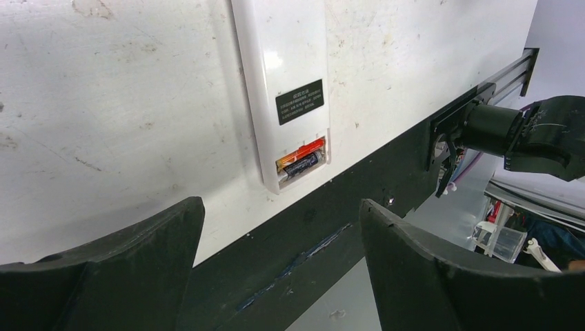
Input: Looking at this photo, which direction (right or left) should the gripper shift to avoid the orange battery?
Output: Left.
Input: Does moving the gripper forward 3 centimetres result in the fingertips passing the small black label? Return a boolean.
Output: False
Input: So, are my fingers currently left of the small black label? Return a boolean.
Output: True
